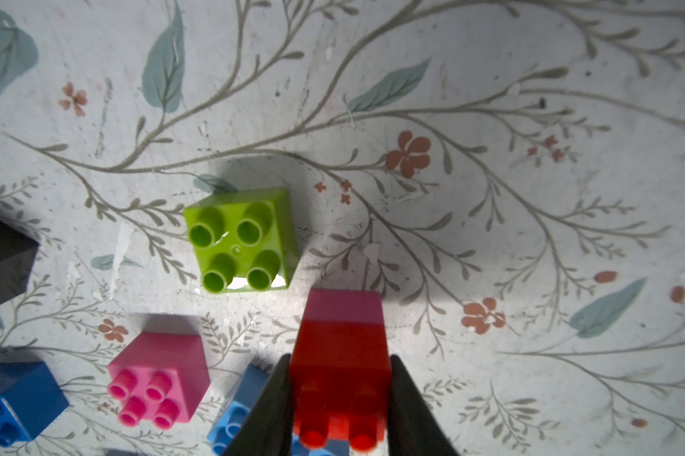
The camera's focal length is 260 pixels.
Input: Gripper fingertips to the red brick seen at (x=340, y=376), straight line: more than 4 centimeters? True or false?
Output: False
Input: to line up with the green brick seen at (x=240, y=241), should the gripper go left or right?
Output: left
Input: In the image, to move the red brick seen at (x=340, y=376) to the green brick seen at (x=240, y=241), is the direction down or up?
Output: up
